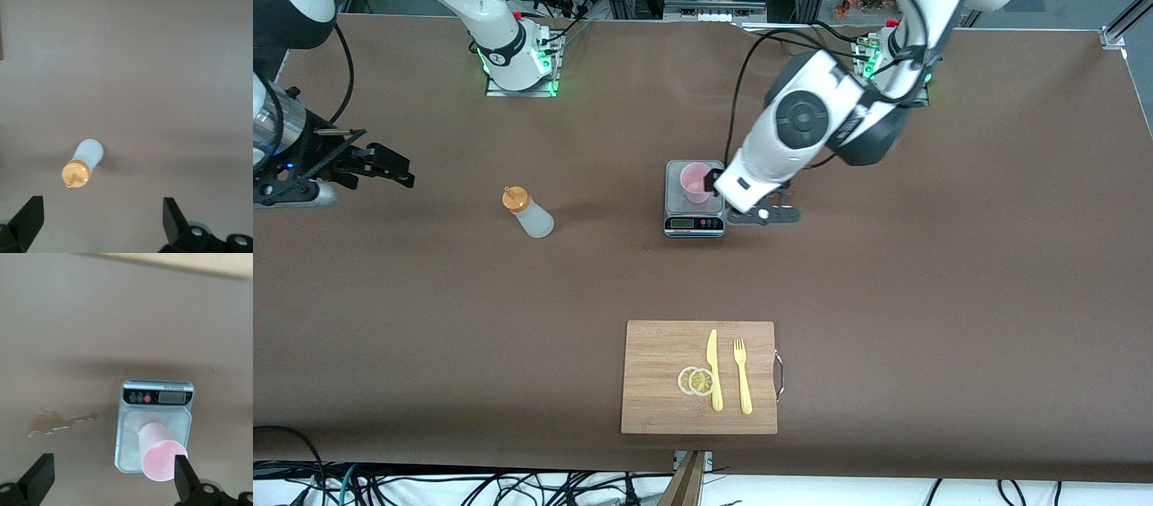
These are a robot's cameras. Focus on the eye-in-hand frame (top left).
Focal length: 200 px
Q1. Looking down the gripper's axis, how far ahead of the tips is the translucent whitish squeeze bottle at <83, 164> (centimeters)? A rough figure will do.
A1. 24

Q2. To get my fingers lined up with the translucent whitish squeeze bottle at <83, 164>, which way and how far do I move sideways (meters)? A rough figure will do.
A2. 0.06 left

